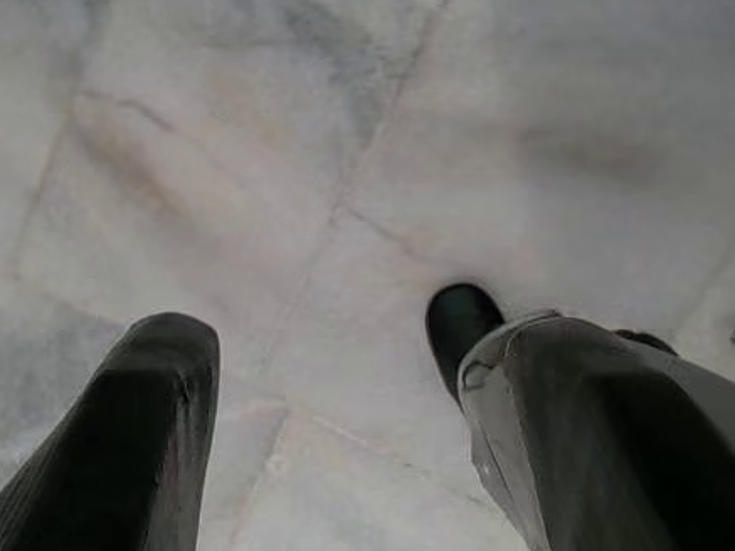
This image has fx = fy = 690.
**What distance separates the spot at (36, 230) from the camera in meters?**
about 0.659 m

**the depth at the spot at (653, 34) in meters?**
about 0.609 m

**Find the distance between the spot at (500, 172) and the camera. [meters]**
about 0.623 m

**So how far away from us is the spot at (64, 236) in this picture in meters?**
about 0.657 m

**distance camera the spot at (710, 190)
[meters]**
about 0.616 m

